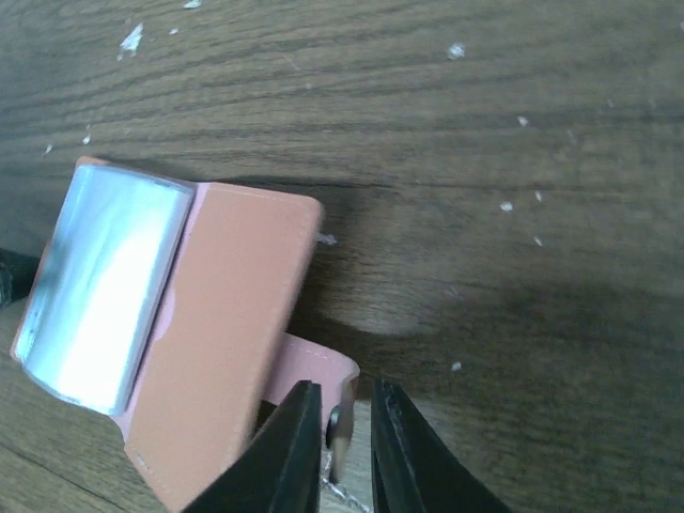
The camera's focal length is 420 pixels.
**What forward advance puts the fingertips level with the salmon card holder at pixel x=167, y=285?
a: 61 mm b: 113 mm**
a

**On which side, left or right, of the fingers is the salmon card holder at pixel x=167, y=285?
a: right b: left**
b

